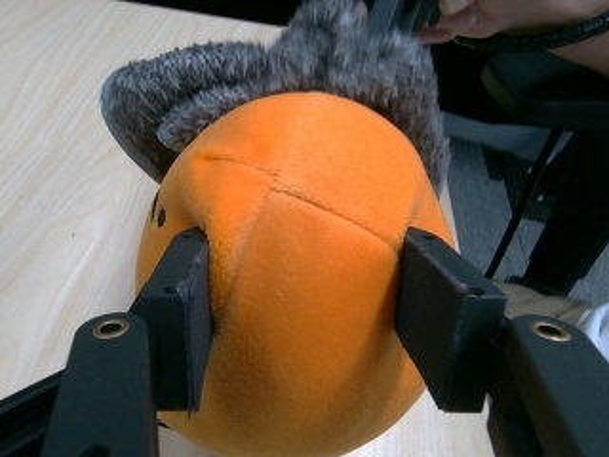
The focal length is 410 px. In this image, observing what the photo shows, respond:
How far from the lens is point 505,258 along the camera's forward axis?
120.3cm

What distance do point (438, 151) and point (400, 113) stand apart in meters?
0.025

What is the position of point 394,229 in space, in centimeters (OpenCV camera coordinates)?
(2.0, 0.0, 9.6)

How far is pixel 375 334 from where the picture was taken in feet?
0.313

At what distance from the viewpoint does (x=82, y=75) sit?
13.76 inches

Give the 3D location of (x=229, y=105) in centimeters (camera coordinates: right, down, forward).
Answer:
(-2.4, -3.9, 13.0)

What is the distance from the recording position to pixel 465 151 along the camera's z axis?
151.2cm

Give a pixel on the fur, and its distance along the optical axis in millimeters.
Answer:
(282, 77), 126 millimeters

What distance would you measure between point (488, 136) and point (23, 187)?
1.520 metres

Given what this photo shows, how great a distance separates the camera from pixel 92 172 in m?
0.273

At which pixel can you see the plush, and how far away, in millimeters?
(301, 277), 89 millimeters

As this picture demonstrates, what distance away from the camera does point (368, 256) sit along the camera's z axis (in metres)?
0.093

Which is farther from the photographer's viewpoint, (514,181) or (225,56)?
(514,181)

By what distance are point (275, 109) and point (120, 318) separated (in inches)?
2.30

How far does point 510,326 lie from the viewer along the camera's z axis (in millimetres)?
70

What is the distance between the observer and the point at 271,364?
0.089 metres

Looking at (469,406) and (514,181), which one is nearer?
(469,406)

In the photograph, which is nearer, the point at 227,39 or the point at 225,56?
the point at 225,56
